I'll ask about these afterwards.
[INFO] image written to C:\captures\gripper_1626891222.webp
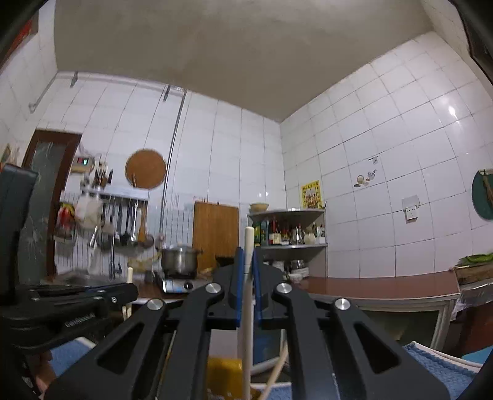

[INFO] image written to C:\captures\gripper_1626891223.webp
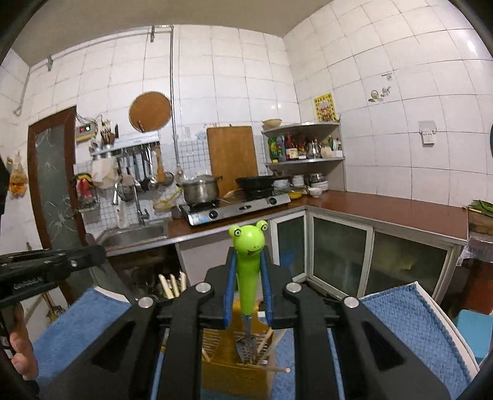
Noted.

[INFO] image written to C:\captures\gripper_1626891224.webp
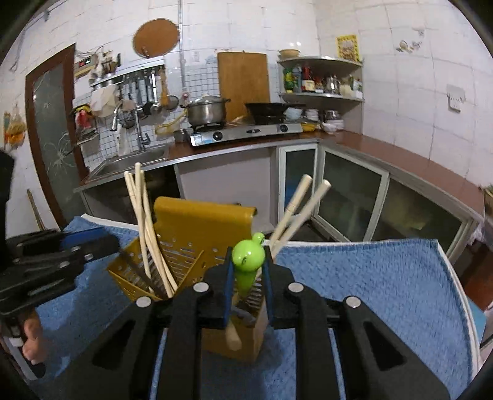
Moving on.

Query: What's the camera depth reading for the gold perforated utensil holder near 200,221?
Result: 0.17 m.
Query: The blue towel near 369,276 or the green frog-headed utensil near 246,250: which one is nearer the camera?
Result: The green frog-headed utensil is nearer the lens.
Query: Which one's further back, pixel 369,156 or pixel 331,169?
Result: Pixel 331,169 is further away.
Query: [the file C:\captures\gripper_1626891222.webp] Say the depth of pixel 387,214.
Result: 1.15 m from the camera.
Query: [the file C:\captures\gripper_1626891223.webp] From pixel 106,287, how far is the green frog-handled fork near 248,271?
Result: Best guess: 1.26 m.
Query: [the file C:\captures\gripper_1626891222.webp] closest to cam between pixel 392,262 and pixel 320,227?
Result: Pixel 392,262 is closest.
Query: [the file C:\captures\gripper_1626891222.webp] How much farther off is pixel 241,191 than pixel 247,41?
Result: Roughly 0.67 m.
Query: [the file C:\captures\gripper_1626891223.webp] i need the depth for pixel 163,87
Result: It's 1.30 m away.
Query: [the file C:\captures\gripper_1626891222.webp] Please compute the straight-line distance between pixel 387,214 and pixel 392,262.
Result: I get 0.37 m.
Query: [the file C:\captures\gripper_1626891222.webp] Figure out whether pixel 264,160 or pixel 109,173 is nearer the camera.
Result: Closer: pixel 109,173
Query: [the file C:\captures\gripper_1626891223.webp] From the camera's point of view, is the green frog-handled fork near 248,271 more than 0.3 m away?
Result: nope
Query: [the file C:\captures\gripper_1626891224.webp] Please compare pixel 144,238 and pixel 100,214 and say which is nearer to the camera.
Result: Pixel 144,238, by the look of it.
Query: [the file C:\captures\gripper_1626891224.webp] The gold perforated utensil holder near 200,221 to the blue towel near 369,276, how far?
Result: Roughly 0.28 m.
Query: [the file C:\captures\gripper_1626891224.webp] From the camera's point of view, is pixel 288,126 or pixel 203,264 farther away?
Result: Looks like pixel 288,126.
